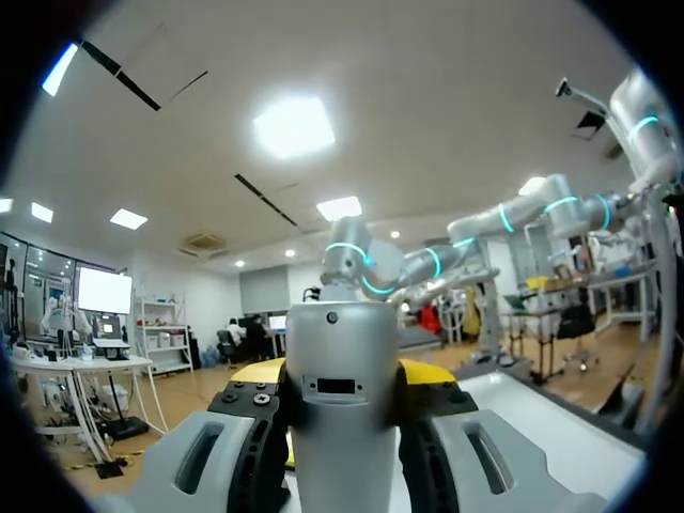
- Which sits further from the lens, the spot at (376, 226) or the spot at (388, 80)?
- the spot at (376, 226)
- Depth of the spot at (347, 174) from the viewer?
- about 8.7 ft
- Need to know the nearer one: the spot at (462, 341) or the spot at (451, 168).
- the spot at (451, 168)
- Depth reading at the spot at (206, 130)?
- about 4.9 ft
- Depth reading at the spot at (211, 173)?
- about 6.8 ft
